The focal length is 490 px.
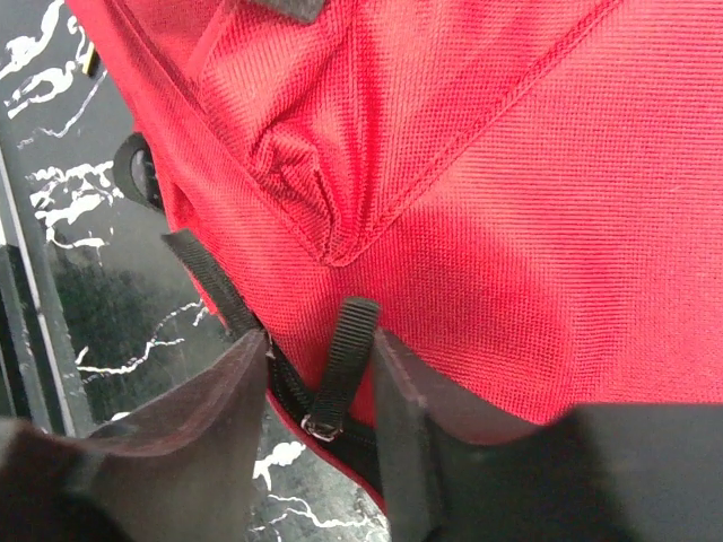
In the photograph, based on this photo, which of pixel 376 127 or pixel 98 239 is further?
pixel 98 239

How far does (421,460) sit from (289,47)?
94 millimetres

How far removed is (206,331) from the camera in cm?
22.1

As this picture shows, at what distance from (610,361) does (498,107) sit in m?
0.071

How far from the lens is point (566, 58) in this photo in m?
0.120

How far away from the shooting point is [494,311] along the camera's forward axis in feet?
0.433

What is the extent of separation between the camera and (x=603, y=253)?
0.127 metres

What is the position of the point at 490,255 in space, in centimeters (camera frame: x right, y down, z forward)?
(3.3, -0.4, 12.8)

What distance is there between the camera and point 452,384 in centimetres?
9.9

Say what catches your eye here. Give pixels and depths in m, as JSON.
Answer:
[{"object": "short black strap", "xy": [343, 366], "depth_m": 0.140}]

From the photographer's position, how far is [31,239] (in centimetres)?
26.4

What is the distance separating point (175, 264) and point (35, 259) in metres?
0.096

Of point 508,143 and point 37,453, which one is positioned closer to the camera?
point 37,453

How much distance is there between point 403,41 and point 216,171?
0.064 metres

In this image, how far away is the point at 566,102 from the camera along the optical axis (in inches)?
4.77

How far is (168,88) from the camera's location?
145 mm

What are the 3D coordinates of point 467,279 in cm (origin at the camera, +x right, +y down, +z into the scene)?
(2.7, 0.2, 13.1)

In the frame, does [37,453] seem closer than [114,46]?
Yes
